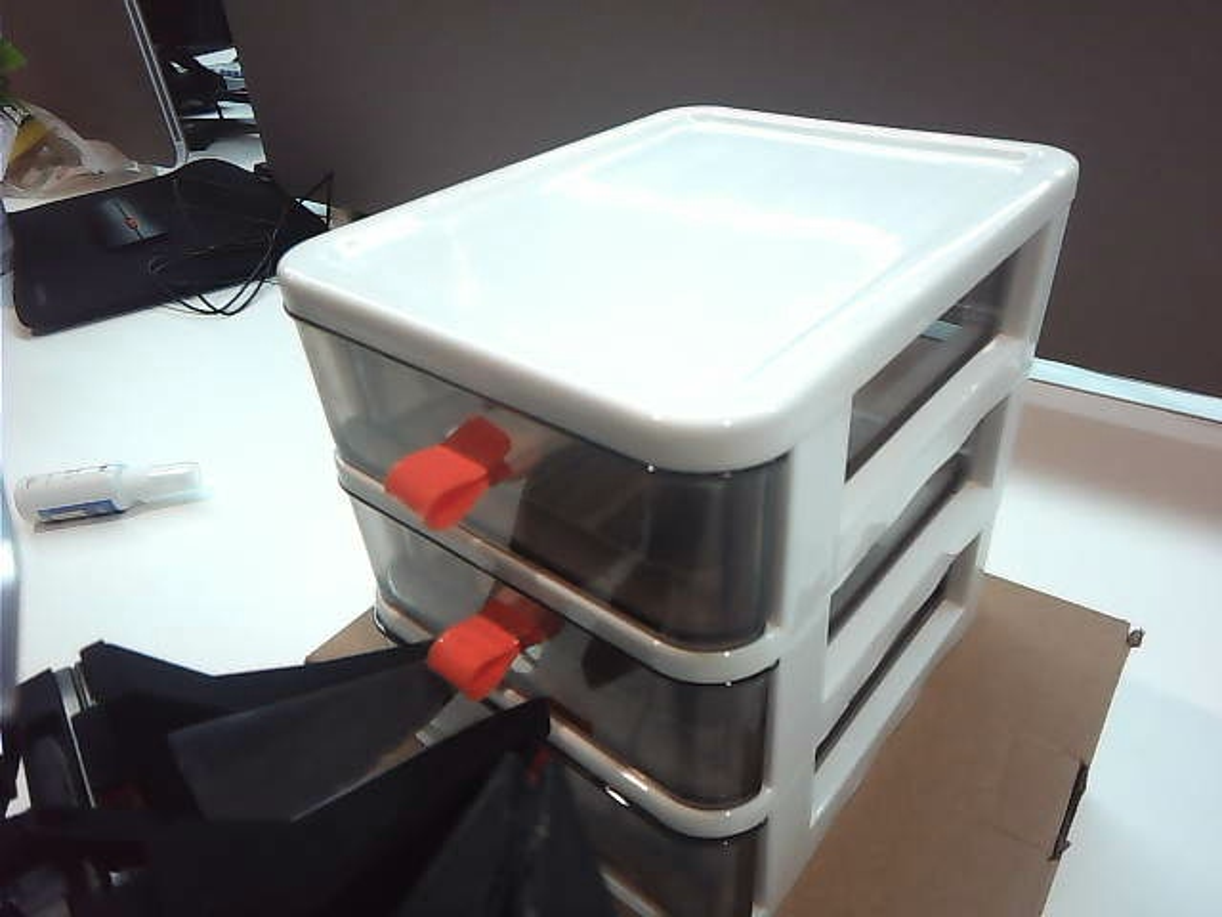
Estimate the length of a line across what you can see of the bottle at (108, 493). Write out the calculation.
True size ≈ 3.5 cm
Endpoints: (105, 464), (112, 519)
Size in the image = √((112 − 105)² + (519 − 464)²) = 55 px
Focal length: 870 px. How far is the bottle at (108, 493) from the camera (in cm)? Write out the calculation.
Distance = focal length × true size ÷ size in the image = 870 × 3.5 ÷ 55 = 55.4 cm
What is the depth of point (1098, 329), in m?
0.554
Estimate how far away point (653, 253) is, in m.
0.195
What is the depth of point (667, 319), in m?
0.167
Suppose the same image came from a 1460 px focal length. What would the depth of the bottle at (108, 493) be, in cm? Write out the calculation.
Distance = focal length × true size ÷ size in the image = 1460 × 3.5 ÷ 55 = 92.9 cm
